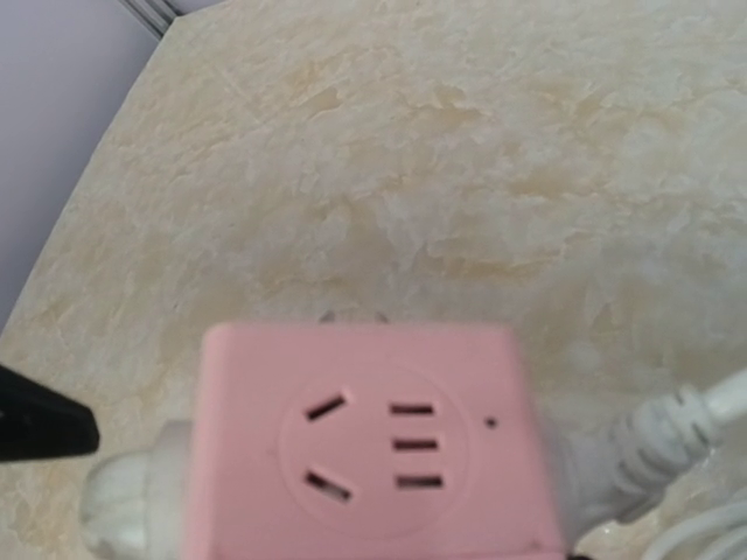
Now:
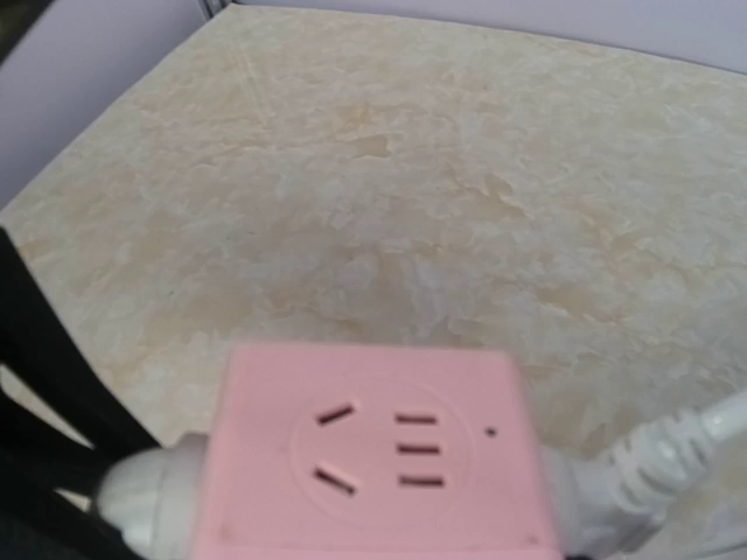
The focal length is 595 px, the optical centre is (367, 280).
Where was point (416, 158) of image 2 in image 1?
[366, 97]
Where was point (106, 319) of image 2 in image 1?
[127, 349]
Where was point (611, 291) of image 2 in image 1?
[585, 160]
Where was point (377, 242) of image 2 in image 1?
[345, 192]
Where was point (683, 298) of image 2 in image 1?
[665, 142]
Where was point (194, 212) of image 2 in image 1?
[180, 224]
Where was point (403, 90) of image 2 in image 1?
[342, 36]
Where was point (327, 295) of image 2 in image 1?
[309, 260]
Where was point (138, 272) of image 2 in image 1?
[144, 297]
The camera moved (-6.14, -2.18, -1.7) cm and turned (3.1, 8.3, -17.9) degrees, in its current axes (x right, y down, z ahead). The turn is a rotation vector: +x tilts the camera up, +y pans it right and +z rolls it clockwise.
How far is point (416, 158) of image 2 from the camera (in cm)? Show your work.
In image 1: (366, 97)
Lens distortion: small
With the camera's turn undone = (366, 97) rotated by (-3.1, -8.3, 17.9) degrees = (332, 126)
Parallax in x = 332 - 416 = -84 px
Pixels from centre = 332 - 367 = -35 px
Depth = (focal length · move right - pixels from centre · move ahead) / parallax = (595 · (-6.14) - (-35) · (-1.7)) / (-84) = (-3653.3 - 59.5) / (-84) = -3712.8 / (-84) = 44.2 cm
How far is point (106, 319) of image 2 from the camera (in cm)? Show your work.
In image 1: (127, 349)
Lens distortion: too large to triangulate
Depth ≈ 41.9 cm
